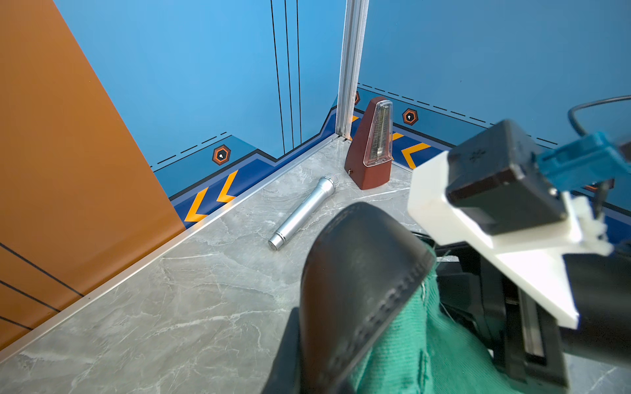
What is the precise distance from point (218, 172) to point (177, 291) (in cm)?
24.6

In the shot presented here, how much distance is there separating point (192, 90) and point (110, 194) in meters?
0.22

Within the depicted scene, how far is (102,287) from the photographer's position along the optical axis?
0.41 metres

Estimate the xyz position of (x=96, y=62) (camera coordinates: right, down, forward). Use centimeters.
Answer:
(-28.7, -16.6, 29.8)

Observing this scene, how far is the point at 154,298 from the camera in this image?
1.299ft

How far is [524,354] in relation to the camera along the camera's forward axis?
10.8 cm

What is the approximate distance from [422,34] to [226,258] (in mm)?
664

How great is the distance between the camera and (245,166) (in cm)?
57.6

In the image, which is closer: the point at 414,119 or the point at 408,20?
the point at 408,20

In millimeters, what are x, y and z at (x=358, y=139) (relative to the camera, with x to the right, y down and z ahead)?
(126, -129, 561)

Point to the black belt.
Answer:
(359, 273)

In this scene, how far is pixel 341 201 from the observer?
55.9 cm

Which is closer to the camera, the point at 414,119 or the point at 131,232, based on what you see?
the point at 131,232

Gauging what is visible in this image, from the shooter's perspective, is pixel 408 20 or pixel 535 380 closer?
pixel 535 380

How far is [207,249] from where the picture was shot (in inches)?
18.30

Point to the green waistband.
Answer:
[410, 341]

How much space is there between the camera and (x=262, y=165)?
62.2cm

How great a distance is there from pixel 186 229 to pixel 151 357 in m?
0.23

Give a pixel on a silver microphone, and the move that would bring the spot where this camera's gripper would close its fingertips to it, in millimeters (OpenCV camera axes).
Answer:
(304, 214), offset (-10, -6, 403)

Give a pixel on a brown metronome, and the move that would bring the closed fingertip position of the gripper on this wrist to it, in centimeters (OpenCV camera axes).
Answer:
[369, 147], offset (14.8, -15.5, 44.2)

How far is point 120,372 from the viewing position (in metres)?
0.32
